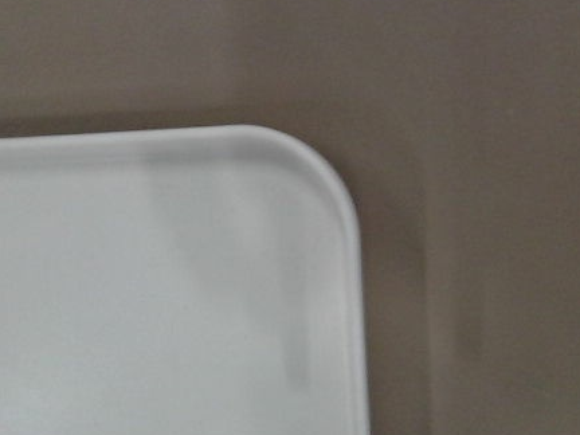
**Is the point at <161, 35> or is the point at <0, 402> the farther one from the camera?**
point at <0, 402>

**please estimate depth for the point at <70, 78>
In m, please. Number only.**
0.215

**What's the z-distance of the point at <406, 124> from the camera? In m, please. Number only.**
0.173

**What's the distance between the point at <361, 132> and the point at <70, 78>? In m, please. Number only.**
0.103

